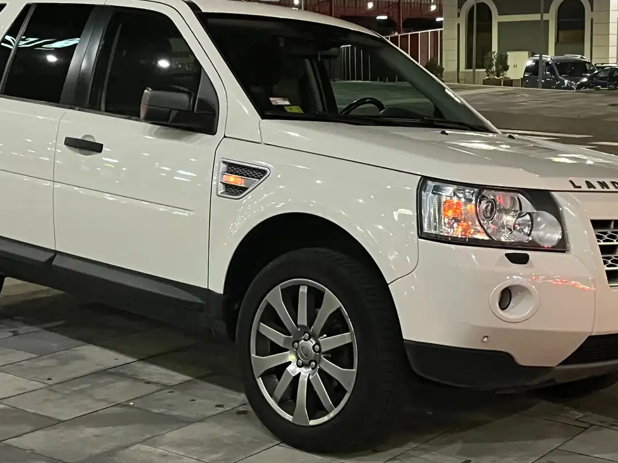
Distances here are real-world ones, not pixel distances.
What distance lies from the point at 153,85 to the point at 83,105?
44cm

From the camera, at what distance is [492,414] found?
538cm

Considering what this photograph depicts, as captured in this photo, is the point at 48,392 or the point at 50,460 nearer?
the point at 50,460

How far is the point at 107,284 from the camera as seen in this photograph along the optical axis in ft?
18.2

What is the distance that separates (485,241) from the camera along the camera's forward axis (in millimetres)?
4326

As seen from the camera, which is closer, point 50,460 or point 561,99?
point 50,460

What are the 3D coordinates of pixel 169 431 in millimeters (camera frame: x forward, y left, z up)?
(4995, 621, -893)

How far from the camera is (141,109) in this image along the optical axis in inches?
203

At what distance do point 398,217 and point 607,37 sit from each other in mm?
50452

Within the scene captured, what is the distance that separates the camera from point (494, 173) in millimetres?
4446

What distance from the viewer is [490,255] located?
4295 millimetres

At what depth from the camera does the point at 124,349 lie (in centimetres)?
638

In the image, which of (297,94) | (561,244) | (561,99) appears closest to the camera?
(561,244)

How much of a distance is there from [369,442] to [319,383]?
1.05 ft

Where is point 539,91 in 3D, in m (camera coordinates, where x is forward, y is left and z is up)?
(35.98, -7.38, 4.48)

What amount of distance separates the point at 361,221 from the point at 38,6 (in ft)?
8.99

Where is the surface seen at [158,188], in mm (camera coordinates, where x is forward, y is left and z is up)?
(5244, 706, 202)

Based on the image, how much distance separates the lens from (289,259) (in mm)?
4730

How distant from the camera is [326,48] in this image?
598 centimetres

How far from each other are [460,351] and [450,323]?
0.41 ft

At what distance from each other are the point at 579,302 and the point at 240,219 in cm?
150

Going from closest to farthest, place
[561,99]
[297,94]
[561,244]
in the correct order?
[561,244], [297,94], [561,99]

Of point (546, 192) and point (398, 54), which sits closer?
point (546, 192)
